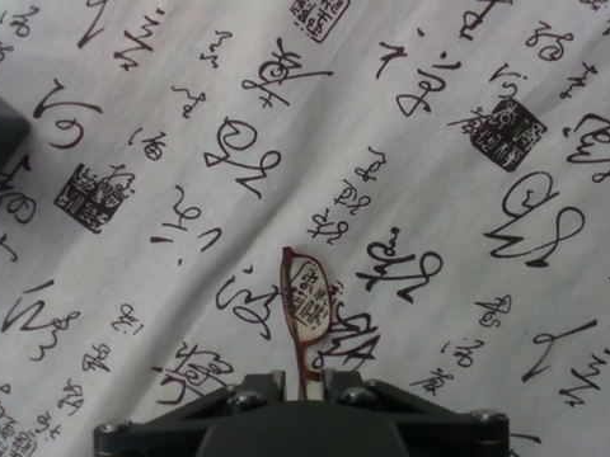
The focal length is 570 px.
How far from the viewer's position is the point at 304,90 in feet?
1.00

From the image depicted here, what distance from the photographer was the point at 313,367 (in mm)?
326

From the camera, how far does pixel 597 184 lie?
300mm

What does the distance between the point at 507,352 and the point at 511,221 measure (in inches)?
2.82

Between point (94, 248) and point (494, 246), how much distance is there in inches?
8.75

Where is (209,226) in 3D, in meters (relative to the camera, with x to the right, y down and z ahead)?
(-0.053, -0.001, 0.318)

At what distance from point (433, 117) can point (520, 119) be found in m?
0.04

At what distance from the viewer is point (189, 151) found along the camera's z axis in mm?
317

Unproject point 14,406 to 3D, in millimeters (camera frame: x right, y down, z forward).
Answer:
(-171, 105, 343)

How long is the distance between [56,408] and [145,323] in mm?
76

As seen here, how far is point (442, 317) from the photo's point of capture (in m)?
0.32

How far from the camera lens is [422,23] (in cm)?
29.8

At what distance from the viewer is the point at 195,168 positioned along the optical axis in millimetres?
318

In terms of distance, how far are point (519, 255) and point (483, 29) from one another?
0.12m

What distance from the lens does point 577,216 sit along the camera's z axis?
303 millimetres

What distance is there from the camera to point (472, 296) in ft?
1.03

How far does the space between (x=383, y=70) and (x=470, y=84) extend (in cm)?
4.6

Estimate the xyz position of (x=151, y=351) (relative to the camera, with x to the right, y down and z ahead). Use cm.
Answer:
(-8.7, 7.0, 33.0)
